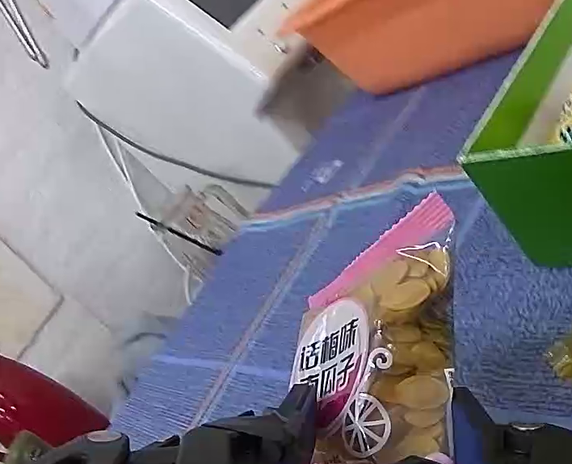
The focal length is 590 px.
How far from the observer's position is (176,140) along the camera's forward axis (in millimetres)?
894

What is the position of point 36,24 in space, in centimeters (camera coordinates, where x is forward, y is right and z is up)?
(93.4, -43.8, 35.2)

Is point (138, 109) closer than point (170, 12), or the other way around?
point (170, 12)

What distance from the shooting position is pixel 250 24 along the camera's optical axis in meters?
0.690

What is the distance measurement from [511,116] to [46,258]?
3.043 feet

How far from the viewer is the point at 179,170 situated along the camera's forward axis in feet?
3.195

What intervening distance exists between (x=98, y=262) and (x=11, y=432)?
414 mm

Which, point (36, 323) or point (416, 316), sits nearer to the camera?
point (416, 316)

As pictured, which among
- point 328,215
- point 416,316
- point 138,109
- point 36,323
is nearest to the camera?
point 416,316

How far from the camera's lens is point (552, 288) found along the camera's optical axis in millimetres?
240

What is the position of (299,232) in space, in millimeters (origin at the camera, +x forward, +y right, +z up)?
(479, 10, -1)

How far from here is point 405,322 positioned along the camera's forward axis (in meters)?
0.131

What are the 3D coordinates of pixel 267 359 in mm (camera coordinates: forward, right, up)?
(373, -12, -79)

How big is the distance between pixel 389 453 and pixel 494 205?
0.147 metres

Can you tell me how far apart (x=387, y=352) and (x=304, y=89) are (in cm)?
66.7

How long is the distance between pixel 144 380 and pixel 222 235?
0.337 meters

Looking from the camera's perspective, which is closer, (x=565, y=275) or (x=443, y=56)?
(x=565, y=275)

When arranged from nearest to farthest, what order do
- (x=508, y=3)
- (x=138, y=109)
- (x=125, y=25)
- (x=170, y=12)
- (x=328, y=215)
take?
(x=508, y=3) → (x=328, y=215) → (x=170, y=12) → (x=125, y=25) → (x=138, y=109)

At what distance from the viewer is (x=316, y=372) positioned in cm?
13.8

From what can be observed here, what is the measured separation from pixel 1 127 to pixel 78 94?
0.169 m

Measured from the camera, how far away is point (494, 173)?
0.720 feet

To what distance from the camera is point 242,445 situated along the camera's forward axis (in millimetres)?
91

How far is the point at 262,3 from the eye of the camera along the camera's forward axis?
70.5cm
